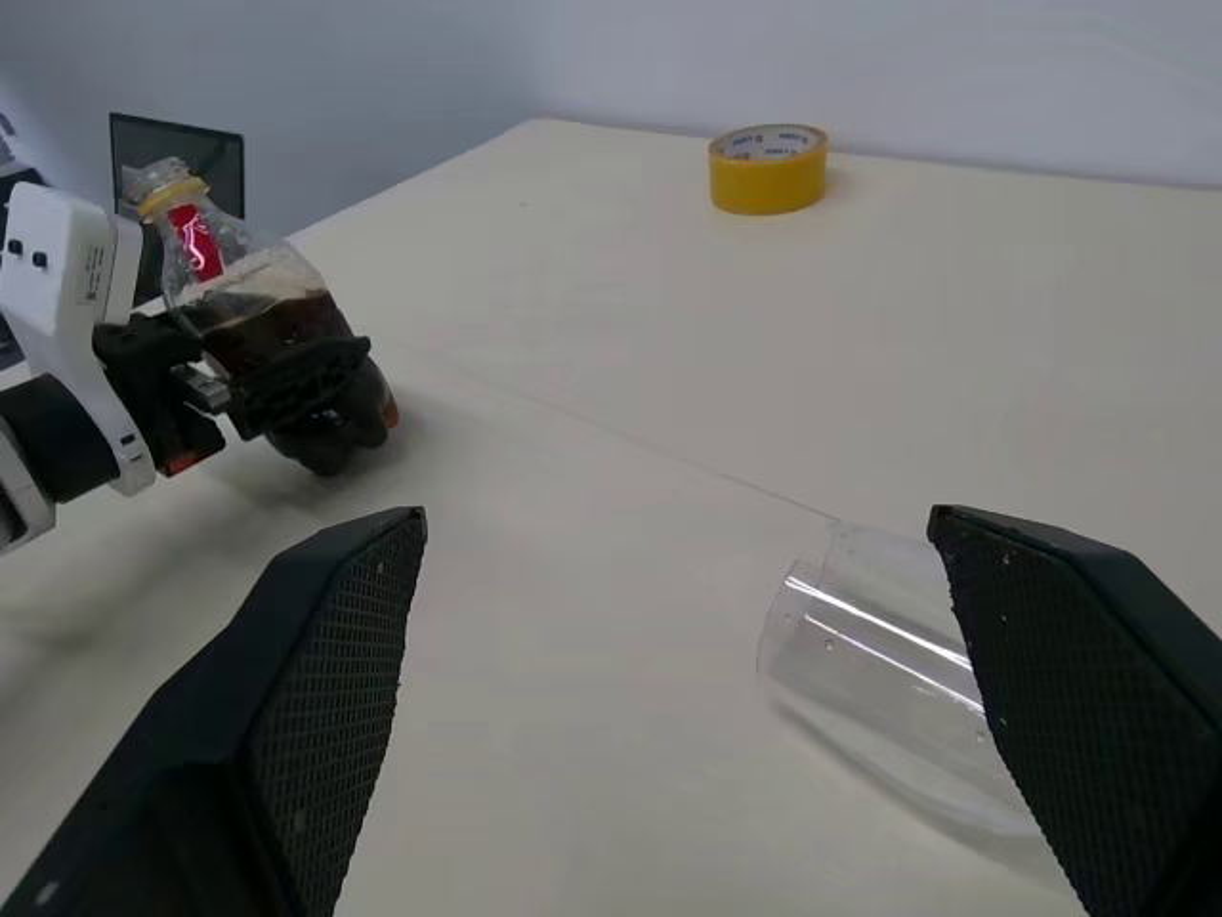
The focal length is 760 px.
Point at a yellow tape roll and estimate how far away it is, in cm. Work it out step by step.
Location: (770, 167)
Edges: (711, 170), (823, 170)
Size in the image = 823 − 711 = 112 px
Physical size ≈ 7.8 cm
Depth = focal length × physical size ÷ size in the image = 760 × 7.8 ÷ 112 = 52.9 cm
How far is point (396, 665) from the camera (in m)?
0.091
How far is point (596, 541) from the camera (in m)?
0.318
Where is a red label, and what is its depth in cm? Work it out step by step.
Location: (188, 224)
Edges: (180, 207), (215, 275)
Size in the image = √((215 − 180)² + (275 − 207)²) = 76 px
Physical size ≈ 3.1 cm
Depth = focal length × physical size ÷ size in the image = 760 × 3.1 ÷ 76 = 31.0 cm
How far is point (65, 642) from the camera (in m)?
0.316
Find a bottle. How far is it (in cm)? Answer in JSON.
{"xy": [239, 287], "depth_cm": 31.3}
